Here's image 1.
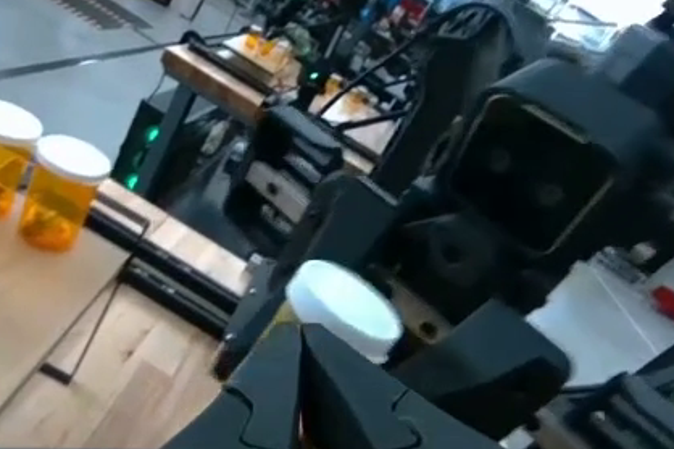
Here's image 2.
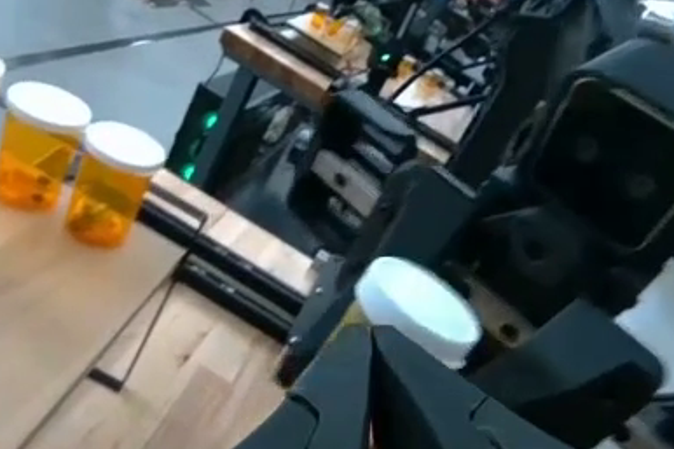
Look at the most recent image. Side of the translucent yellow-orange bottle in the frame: left.
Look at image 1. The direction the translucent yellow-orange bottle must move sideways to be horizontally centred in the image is right.
